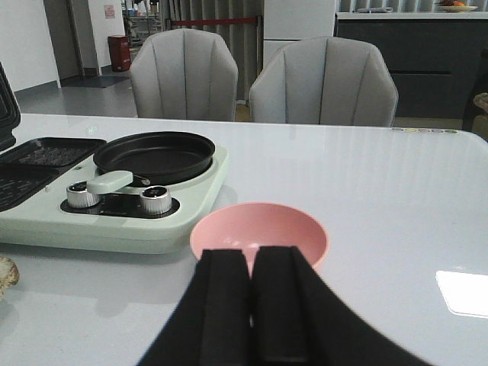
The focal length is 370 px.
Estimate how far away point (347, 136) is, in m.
0.815
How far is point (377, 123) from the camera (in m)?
1.202
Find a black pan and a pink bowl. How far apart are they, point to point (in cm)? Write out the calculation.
Black pan: at (160, 158), depth ≈ 55.7 cm
Pink bowl: at (245, 226), depth ≈ 41.4 cm
Gap in the image plane ≈ 14.9 cm
Depth gap = 55.7 − 41.4 = 14.3 cm
Total distance = √(gap in the image plane² + depth gap²) = √(14.9² + 14.3²) = 20.7 cm
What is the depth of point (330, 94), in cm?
131.0
